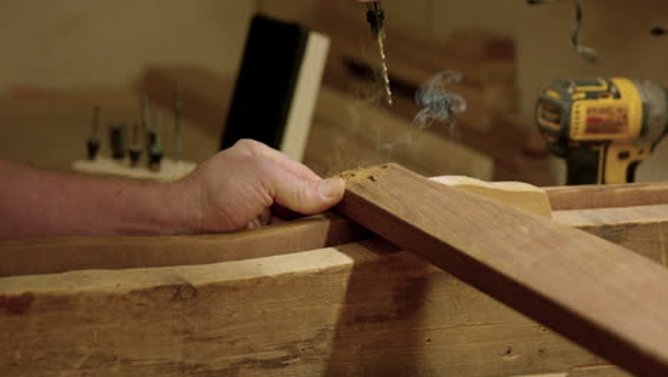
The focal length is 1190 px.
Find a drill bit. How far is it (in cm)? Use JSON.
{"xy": [177, 124], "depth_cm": 134.3}
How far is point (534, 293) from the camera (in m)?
0.661
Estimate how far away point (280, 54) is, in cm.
117.4
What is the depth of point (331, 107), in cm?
161.8
